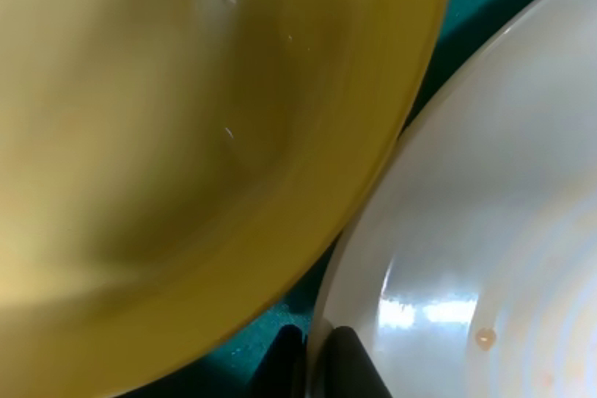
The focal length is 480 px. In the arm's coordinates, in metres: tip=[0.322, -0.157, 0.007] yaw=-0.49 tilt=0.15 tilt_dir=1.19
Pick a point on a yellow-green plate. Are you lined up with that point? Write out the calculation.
Yellow-green plate: pixel (109, 137)
Spot straight below the gripper: (312, 328)
Error right in the image: about -0.037 m
Error up in the image: about 0.042 m
Image right, in the arm's axes = (cos(yaw), sin(yaw)) = (cos(-0.49), sin(-0.49)) = (0.882, -0.471)
Image up, in the arm's axes = (-sin(yaw), cos(yaw)) = (0.471, 0.882)
Move = error right * image right + error up * image up = -0.037 * (0.882, -0.471) + 0.042 * (0.471, 0.882) = (-0.013, 0.054) m
Target = tip + move = (0.322, -0.157) + (-0.013, 0.054) = (0.309, -0.103) m
Length of the move = sqrt((-0.013)^2 + 0.054^2) = 0.056 m
Lined up (within 0.02 m)? 0.056 >= 0.02, so no
